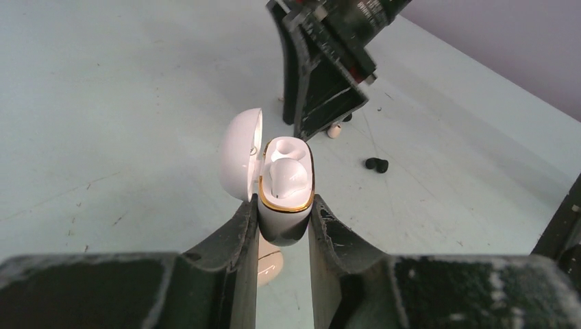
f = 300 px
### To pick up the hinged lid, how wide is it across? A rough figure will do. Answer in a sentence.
The hinged lid is approximately 14 millimeters in width.

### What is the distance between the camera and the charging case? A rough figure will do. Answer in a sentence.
In this image, the depth of the charging case is roughly 115 millimeters.

